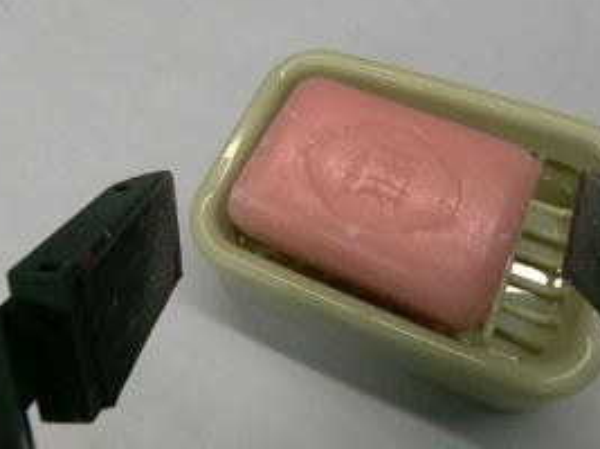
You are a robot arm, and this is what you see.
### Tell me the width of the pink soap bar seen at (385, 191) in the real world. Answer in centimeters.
5.2 centimeters or so.

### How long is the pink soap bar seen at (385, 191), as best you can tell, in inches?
3.0 inches, roughly.

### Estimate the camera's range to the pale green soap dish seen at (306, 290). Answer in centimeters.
13.4 centimeters.

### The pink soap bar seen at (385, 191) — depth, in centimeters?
13.2 centimeters or so.

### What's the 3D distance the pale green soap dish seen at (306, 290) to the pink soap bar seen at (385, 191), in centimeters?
About 3.5 centimeters, straight-line.

